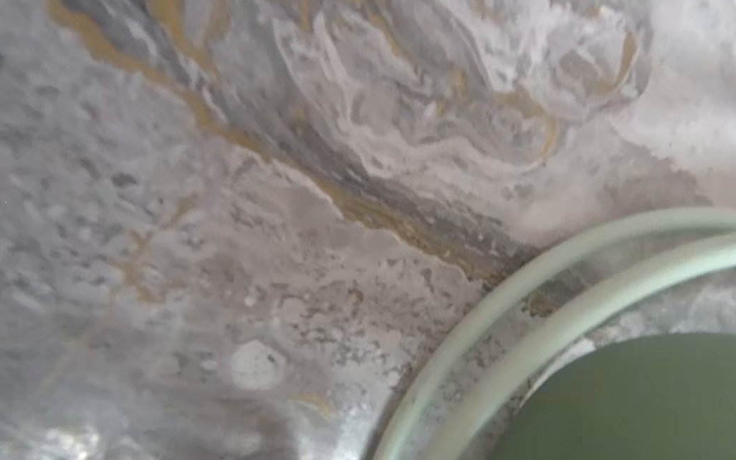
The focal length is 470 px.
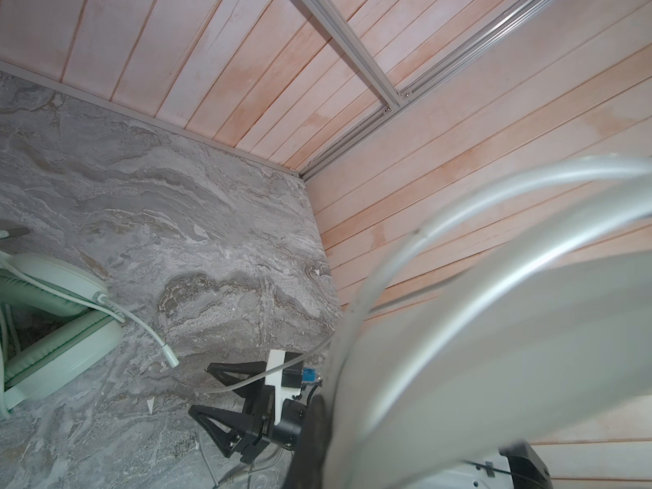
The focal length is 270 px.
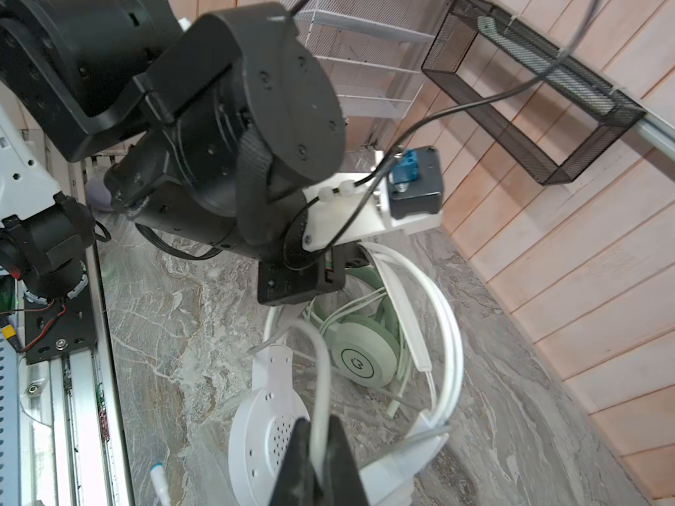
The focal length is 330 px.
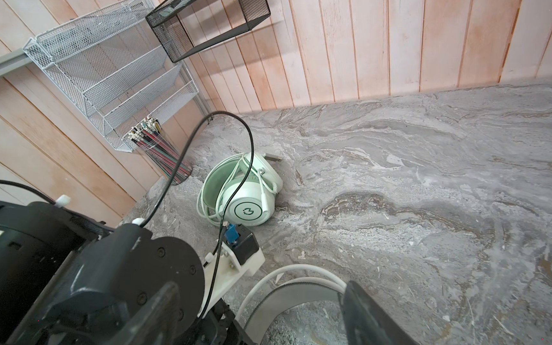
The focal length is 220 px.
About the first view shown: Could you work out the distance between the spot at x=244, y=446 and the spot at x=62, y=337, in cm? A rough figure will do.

4 cm or so.

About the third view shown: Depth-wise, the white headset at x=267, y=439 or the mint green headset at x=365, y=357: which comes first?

The white headset, I think.

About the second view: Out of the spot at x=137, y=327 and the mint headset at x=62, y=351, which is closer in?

It looks like the mint headset at x=62, y=351 is nearer.

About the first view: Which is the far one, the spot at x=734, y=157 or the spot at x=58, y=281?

The spot at x=734, y=157 sits farther back.

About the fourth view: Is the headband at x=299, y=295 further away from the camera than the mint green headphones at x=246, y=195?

no

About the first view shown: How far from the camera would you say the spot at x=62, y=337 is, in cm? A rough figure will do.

Maybe 9 cm.

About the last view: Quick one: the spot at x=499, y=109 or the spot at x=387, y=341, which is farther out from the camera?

The spot at x=499, y=109 lies farther out.

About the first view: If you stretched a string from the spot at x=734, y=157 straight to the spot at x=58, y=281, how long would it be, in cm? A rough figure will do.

It comes to 16 cm.

